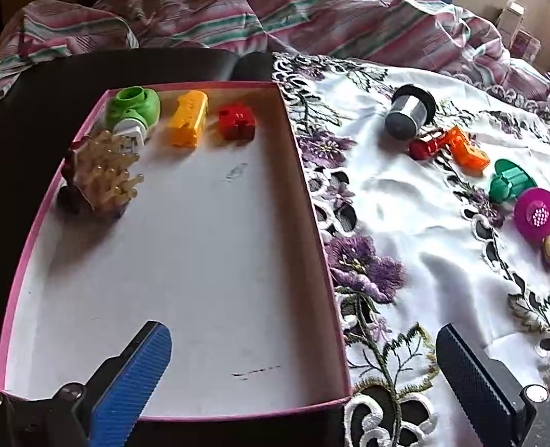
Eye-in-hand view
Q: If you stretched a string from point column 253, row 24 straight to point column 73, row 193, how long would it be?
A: 0.573 m
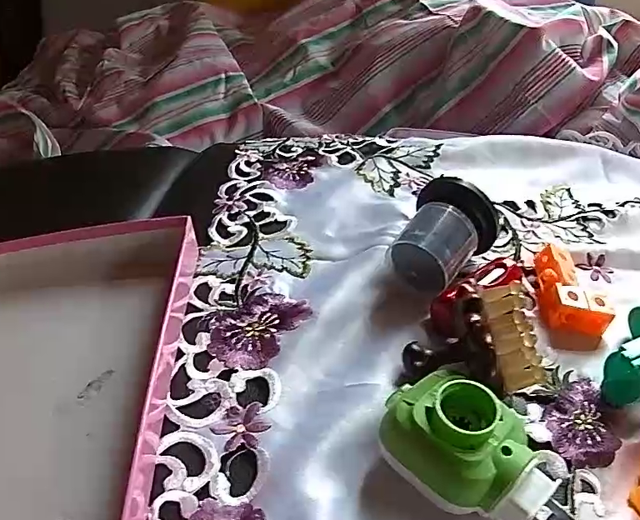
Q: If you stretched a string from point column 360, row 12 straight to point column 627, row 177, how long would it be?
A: 0.444 m
